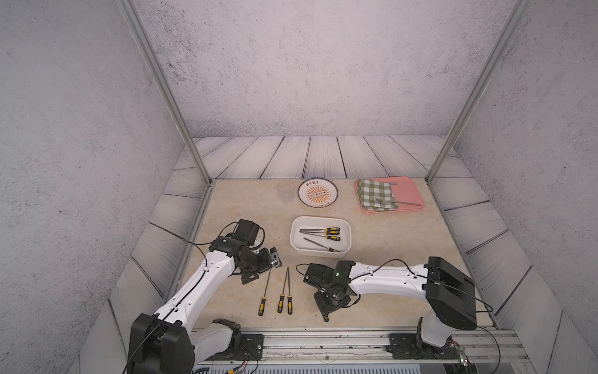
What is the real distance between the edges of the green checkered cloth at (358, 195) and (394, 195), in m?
0.176
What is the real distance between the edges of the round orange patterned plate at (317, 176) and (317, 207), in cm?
18.0
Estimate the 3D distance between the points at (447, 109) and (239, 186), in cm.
101.2
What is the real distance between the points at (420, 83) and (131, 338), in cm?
112.1
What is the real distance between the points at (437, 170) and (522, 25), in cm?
61.1
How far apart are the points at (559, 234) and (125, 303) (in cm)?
124.2
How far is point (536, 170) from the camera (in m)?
0.692
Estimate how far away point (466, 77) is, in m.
0.886
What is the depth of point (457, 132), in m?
1.031
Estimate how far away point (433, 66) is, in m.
0.860
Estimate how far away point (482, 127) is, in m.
0.909
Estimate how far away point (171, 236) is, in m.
0.946
